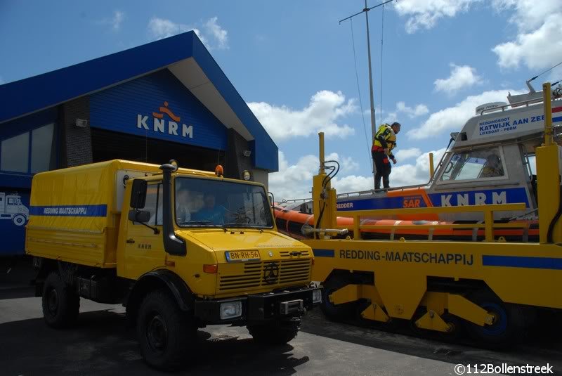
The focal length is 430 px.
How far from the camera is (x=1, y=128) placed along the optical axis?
1262 centimetres

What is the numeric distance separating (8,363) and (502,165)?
24.6 feet

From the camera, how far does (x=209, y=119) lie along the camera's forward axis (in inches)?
730

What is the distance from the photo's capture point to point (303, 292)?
209 inches

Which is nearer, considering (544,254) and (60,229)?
(544,254)

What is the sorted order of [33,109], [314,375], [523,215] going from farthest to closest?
[33,109], [523,215], [314,375]

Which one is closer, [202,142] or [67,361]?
[67,361]

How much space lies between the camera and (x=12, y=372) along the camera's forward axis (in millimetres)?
4938

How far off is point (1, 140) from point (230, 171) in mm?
8891

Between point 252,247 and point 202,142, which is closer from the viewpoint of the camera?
point 252,247

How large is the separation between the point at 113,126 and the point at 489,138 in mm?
12289

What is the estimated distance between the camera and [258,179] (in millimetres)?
20203

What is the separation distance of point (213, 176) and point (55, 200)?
3.45m

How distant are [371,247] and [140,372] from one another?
3774 millimetres

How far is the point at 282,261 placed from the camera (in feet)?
17.2

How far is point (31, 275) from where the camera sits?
13.8 m

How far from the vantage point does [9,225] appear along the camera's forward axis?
13336mm

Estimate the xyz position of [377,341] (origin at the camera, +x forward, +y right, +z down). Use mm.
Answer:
(6207, 1386, 2207)

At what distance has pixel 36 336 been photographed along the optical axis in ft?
21.5

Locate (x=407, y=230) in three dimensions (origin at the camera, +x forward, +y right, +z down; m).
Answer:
(7.09, 2.08, 0.69)

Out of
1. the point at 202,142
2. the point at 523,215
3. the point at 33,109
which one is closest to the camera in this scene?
the point at 523,215

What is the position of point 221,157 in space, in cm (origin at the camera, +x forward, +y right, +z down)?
(1911, -262, -136)

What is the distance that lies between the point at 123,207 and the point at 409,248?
4.13 meters
